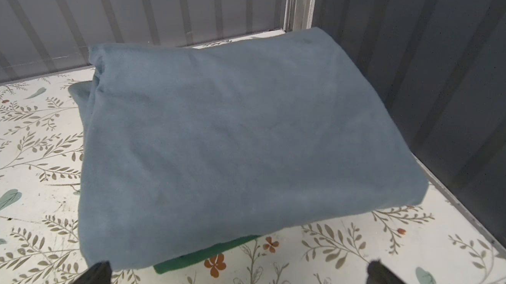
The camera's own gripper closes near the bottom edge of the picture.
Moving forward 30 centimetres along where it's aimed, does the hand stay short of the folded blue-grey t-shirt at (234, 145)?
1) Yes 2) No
2)
